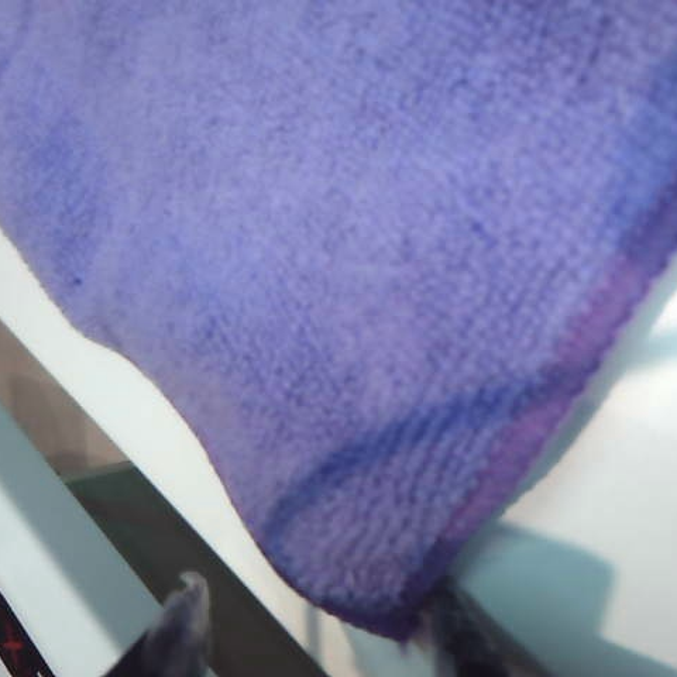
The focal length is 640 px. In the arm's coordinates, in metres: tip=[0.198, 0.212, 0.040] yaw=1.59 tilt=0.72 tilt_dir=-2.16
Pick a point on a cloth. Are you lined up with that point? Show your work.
Cloth: at (370, 226)
Where the gripper would land if lowered vertically: (385, 547)
Gap right in the picture ≈ -0.003 m
Gap up in the picture ≈ 0.053 m
Picture right, in the arm's axes = (cos(yaw), sin(yaw)) = (cos(1.59), sin(1.59)) = (-0.019, 1.000)
Picture up, in the arm's axes = (-sin(yaw), cos(yaw)) = (-1.000, -0.019)
Move = gap right · picture right + gap up · picture up = -0.003 · (-0.019, 1.000) + 0.053 · (-1.000, -0.019) = (-0.053, -0.004) m
Goal = tip + move = (0.198, 0.212) + (-0.053, -0.004) = (0.145, 0.208) m
Distance to move = √((-0.053)² + (-0.004)²) = 0.053 m
Lined up (within 0.02 m)? 0.053 ≥ 0.02, so no
